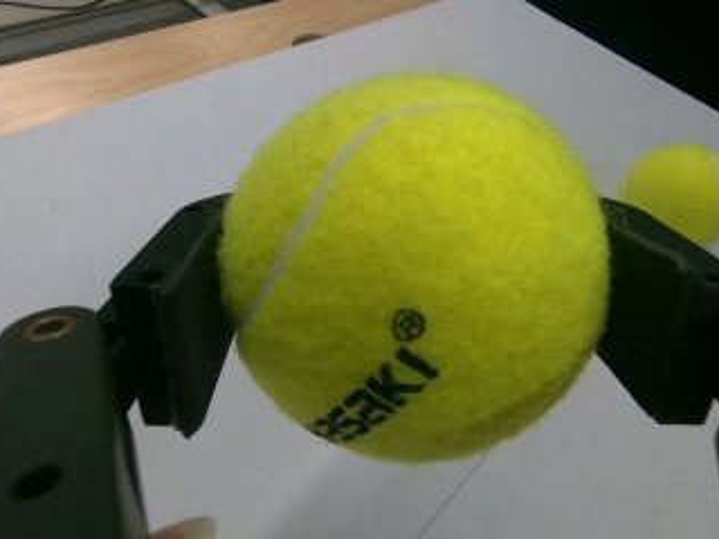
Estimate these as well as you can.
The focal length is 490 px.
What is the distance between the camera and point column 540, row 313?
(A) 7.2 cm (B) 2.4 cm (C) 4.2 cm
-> A
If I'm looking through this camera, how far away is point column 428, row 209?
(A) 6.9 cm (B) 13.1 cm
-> A
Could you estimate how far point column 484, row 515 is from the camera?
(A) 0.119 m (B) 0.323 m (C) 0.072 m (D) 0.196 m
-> D
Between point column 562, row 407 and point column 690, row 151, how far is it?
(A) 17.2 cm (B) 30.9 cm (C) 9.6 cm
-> A
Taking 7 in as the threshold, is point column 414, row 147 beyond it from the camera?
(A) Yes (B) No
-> B
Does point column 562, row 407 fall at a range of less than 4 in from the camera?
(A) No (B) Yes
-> A
